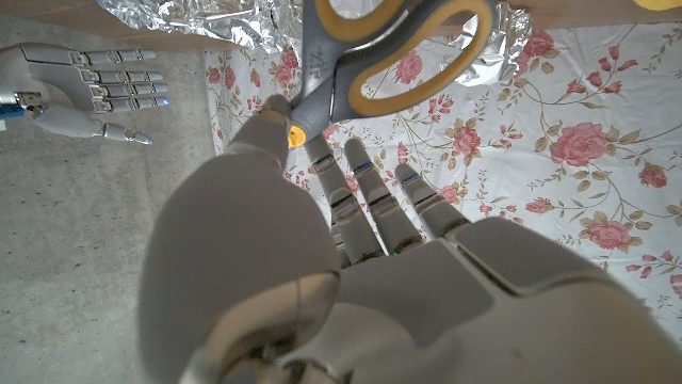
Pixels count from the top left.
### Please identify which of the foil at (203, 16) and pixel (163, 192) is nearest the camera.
The foil at (203, 16) sits closer.

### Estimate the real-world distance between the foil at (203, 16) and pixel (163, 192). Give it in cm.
Somewhere around 78.2 cm.

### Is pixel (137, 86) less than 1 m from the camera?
yes

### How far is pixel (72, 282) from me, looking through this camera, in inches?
27.6 in from the camera.

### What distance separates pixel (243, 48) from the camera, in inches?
Roughly 29.7 in from the viewpoint.

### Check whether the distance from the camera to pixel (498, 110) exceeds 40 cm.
yes

